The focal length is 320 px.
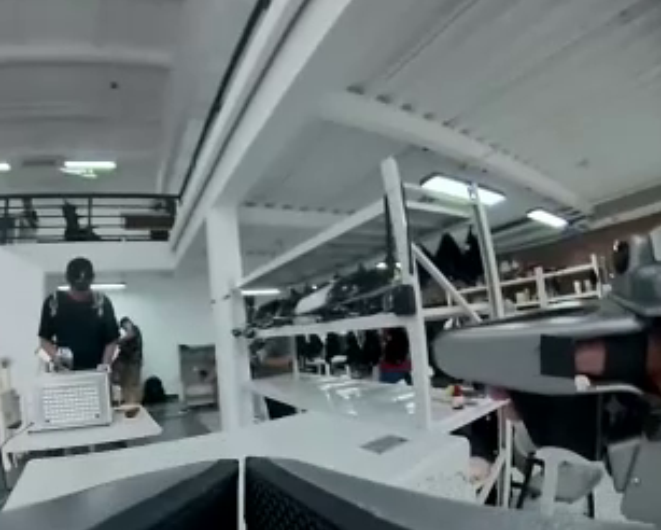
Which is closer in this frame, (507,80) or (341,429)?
(341,429)

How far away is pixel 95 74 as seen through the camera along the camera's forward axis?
4130mm

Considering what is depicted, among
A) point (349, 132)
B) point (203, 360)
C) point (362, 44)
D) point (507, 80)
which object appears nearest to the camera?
point (362, 44)

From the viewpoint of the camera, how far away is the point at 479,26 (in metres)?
1.639

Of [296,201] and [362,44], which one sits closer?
[362,44]

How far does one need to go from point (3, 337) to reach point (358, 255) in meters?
3.416

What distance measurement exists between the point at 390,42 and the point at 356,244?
1160mm

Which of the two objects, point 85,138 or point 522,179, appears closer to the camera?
point 522,179

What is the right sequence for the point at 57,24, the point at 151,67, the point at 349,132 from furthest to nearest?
the point at 151,67
the point at 57,24
the point at 349,132

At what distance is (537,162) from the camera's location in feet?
11.506

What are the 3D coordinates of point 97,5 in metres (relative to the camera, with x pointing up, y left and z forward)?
(3.863, 2.998, 3.203)

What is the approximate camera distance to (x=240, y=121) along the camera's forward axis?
7.097 feet

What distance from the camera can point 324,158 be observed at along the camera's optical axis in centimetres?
294.1

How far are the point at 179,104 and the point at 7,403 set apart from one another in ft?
17.071

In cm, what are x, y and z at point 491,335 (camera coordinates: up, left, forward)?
(-3.2, -7.9, 15.5)

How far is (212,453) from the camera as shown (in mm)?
319

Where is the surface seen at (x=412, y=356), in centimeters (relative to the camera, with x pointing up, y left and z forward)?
(-30.6, -28.6, 110.2)

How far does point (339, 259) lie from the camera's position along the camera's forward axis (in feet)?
6.986

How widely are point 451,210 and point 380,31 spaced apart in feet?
2.796

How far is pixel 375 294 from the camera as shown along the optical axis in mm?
1468

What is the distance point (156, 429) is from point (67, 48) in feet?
18.872

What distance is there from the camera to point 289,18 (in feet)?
4.746

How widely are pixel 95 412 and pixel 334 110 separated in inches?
84.64
